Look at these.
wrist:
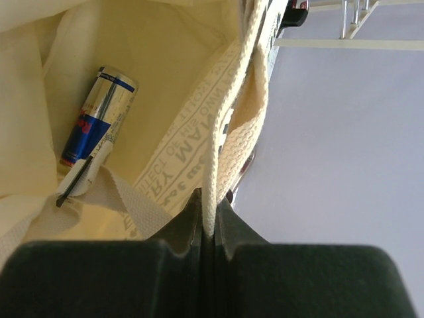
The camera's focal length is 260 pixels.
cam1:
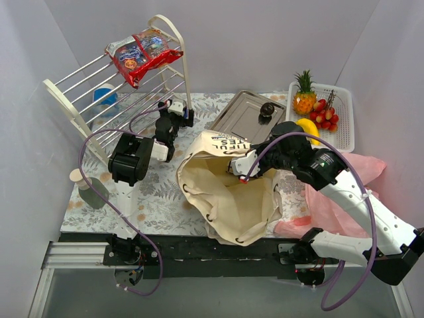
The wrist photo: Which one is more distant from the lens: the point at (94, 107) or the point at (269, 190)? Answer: The point at (269, 190).
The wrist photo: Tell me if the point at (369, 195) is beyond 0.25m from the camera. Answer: Yes.
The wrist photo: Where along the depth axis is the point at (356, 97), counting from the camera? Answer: 0.574m.
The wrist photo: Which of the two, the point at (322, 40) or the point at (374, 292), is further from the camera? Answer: The point at (322, 40).
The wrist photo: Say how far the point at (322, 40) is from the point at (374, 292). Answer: 0.540m.
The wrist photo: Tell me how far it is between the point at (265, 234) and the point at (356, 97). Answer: 0.405m.
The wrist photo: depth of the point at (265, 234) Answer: 0.706m.
